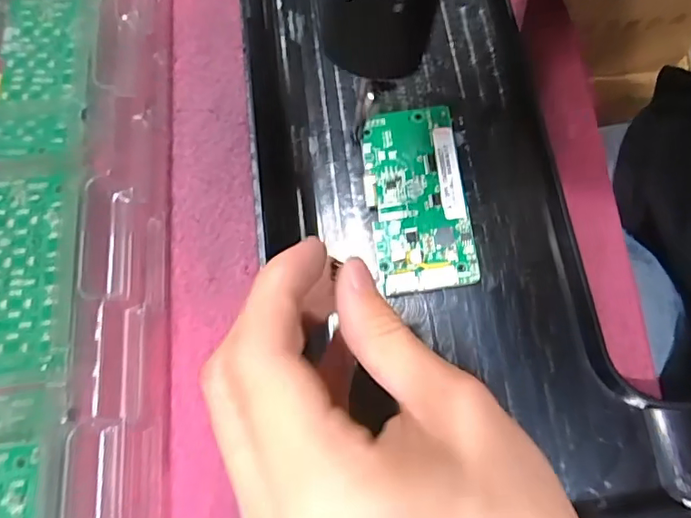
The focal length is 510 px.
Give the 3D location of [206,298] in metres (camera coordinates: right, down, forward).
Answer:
(-0.065, 0.018, 0.267)

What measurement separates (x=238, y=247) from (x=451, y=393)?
0.16 m

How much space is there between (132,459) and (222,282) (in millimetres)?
83

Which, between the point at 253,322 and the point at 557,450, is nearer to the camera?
the point at 253,322

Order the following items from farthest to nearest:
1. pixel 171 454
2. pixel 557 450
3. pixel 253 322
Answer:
pixel 171 454 → pixel 557 450 → pixel 253 322

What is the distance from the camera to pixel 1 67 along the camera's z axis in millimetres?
294

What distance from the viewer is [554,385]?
0.756 feet

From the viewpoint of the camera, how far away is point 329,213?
0.868 feet

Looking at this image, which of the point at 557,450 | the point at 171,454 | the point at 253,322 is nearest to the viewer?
the point at 253,322

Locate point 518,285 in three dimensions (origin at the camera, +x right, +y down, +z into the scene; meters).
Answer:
(0.085, 0.012, 0.240)

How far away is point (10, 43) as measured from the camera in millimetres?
295

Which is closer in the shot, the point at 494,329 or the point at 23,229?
the point at 494,329

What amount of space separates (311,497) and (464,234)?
0.515 feet

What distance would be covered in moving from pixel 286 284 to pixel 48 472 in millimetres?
157

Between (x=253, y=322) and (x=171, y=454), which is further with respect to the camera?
(x=171, y=454)

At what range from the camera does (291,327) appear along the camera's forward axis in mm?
140

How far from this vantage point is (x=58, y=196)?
267 millimetres

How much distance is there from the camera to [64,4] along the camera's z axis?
0.30 m

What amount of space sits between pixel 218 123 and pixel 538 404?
22.0 centimetres

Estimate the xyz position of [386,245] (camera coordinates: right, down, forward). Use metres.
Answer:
(0.021, -0.007, 0.250)

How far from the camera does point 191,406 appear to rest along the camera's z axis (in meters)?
0.26

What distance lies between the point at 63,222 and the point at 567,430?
0.25m

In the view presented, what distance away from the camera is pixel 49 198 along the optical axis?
267mm
